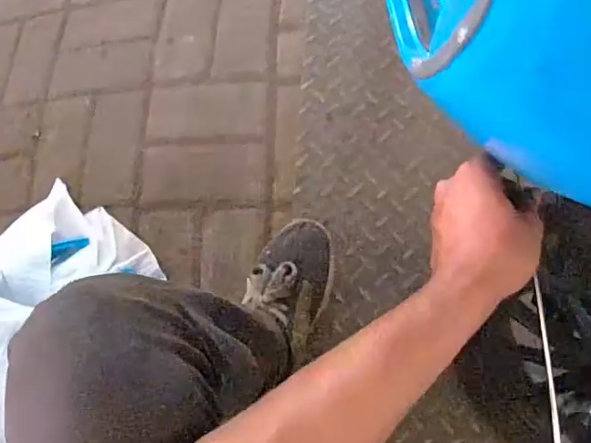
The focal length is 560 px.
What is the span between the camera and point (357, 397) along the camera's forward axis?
0.269 m

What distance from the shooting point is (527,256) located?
0.354 metres

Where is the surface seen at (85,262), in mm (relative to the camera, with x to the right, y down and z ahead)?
(-321, 55, 821)

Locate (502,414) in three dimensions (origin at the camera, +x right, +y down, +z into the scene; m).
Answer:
(0.286, 0.257, 0.699)

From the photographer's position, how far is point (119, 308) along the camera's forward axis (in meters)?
0.284

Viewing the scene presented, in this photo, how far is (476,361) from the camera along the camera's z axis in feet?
2.362

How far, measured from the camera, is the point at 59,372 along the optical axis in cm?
25.7

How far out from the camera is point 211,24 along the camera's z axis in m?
0.934

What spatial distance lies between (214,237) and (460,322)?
576 mm

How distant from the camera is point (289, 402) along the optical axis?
0.265m

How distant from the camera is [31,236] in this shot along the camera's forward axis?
30.15 inches

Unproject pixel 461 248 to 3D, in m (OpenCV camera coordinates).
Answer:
(0.107, 0.015, 0.352)

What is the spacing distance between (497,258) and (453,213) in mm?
50

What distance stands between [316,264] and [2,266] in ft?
1.428

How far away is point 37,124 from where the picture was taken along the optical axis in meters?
0.936
